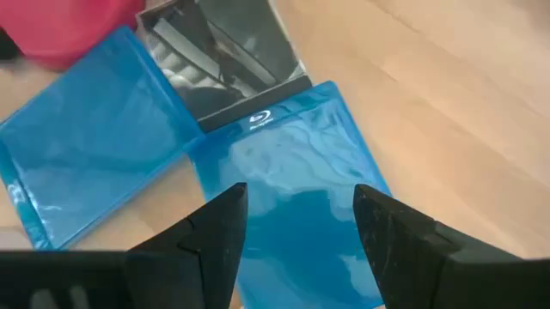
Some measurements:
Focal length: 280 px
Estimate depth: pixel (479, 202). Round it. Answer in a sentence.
The range from the camera to pixel (479, 202) is 21 cm.
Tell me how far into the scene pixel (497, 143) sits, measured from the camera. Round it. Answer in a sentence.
Looking through the camera, pixel (497, 143) is about 22 cm away.
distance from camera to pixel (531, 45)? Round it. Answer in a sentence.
The range from the camera to pixel (531, 45) is 23 cm.
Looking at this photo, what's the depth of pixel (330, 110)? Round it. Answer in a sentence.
Relative to the camera, pixel (330, 110) sits at a depth of 24 cm.
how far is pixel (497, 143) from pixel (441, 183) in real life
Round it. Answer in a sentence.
The direct distance between pixel (441, 183) and pixel (497, 143) works out to 6 cm.
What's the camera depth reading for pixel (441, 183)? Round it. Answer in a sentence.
From the lens, pixel (441, 183) is about 22 cm away.
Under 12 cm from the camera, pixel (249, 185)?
no
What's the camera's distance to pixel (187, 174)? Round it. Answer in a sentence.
The picture puts pixel (187, 174) at a depth of 24 cm.
